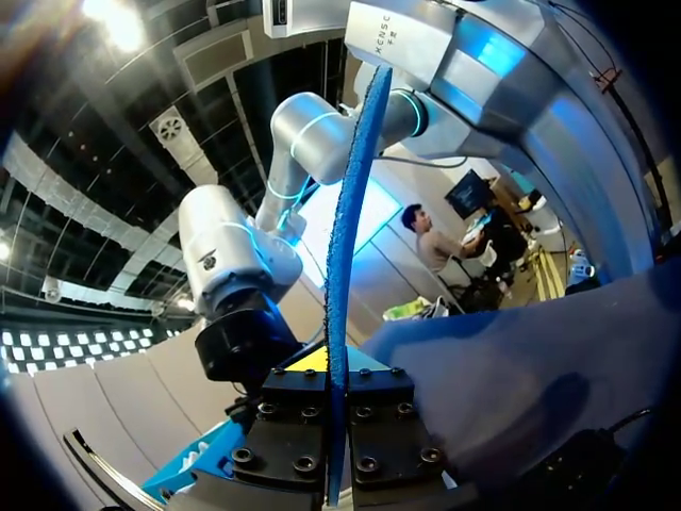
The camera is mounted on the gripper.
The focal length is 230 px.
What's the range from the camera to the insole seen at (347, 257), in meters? 0.078 meters
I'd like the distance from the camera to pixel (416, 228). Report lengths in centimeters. 187.6 centimeters
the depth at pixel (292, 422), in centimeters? 6.1 centimeters
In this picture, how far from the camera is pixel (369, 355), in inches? 29.2 inches
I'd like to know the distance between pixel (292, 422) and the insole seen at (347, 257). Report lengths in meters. 0.061 meters
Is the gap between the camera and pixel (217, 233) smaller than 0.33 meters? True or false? true
